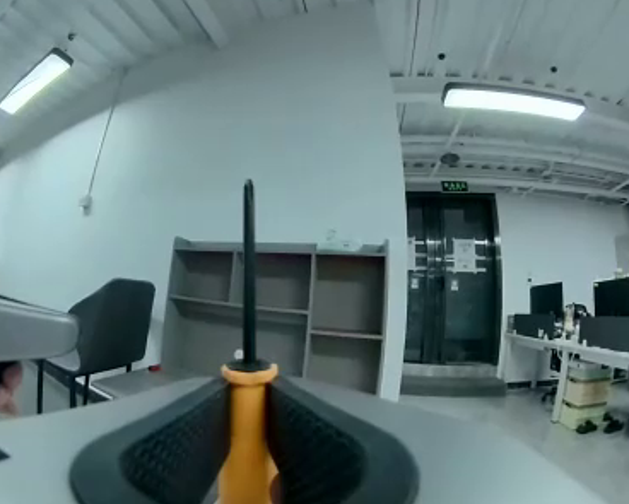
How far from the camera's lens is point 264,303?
105.5 cm

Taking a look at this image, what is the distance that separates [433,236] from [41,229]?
452.7 cm

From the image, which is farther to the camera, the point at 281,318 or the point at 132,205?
the point at 132,205

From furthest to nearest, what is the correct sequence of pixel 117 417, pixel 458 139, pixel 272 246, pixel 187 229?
1. pixel 458 139
2. pixel 187 229
3. pixel 272 246
4. pixel 117 417

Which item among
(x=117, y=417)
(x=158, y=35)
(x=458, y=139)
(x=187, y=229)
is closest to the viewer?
(x=117, y=417)

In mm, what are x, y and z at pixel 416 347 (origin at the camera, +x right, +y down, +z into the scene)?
(1404, 1272, 3385)

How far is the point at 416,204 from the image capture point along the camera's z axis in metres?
3.748

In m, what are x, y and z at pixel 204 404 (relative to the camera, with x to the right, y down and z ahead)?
(-0.037, 0.055, 0.078)

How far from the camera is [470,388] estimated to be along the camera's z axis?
9.240 ft

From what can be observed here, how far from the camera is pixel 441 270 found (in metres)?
3.521

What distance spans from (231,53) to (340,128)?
0.977m

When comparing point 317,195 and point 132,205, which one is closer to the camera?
point 317,195

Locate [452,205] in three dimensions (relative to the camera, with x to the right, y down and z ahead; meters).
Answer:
(2.003, -0.656, 3.647)

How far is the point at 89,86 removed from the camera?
5.493 ft

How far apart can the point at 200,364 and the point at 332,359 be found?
0.593m

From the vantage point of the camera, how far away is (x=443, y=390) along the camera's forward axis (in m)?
2.865

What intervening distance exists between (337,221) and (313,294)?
33.0 cm

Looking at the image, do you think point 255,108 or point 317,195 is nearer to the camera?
point 317,195

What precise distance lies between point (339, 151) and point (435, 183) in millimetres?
2601

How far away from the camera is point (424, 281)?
11.612 feet

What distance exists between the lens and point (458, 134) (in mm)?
2461

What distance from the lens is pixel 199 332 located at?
1070 millimetres

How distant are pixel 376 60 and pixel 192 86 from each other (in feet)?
3.678
